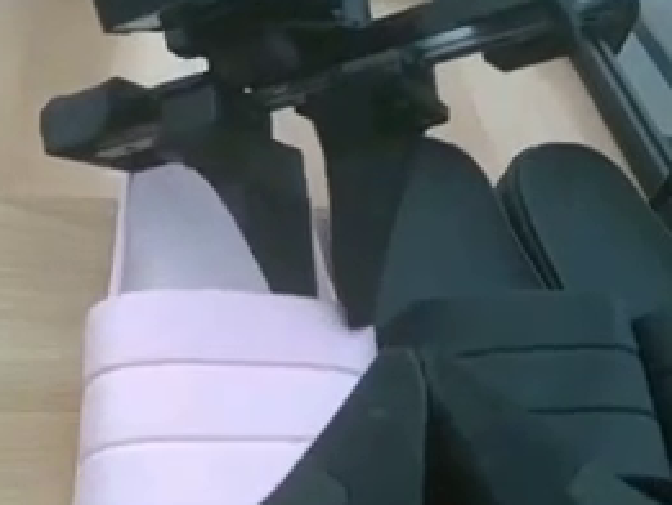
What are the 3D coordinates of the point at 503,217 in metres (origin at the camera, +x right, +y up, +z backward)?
(0.072, 0.015, -0.365)

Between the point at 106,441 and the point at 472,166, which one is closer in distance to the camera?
the point at 106,441

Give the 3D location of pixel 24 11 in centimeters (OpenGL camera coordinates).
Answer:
(-19.0, 14.7, -50.8)

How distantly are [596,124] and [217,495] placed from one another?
42.9 cm

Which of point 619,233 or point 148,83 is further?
point 148,83

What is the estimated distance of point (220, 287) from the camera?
0.270 m

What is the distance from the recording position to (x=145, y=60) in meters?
0.504

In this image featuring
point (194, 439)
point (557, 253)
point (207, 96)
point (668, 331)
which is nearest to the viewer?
point (194, 439)

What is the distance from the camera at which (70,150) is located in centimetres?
29.1

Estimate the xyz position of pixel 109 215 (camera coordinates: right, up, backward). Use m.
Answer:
(-0.097, 0.016, -0.357)

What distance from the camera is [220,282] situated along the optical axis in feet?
0.898

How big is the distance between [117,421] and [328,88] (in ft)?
0.397

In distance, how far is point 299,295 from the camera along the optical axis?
27.0cm

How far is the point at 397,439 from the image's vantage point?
7.8 cm

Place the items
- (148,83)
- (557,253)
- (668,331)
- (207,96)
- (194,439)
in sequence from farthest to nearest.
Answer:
(148,83), (557,253), (668,331), (207,96), (194,439)

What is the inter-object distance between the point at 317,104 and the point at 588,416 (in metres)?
0.133

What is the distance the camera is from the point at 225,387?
0.796ft

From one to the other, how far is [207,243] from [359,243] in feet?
0.178

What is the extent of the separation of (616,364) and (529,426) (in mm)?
213

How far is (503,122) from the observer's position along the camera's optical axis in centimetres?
54.7

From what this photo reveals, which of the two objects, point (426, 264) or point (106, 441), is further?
point (426, 264)

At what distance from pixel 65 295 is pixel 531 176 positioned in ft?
0.685

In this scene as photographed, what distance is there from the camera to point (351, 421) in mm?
83
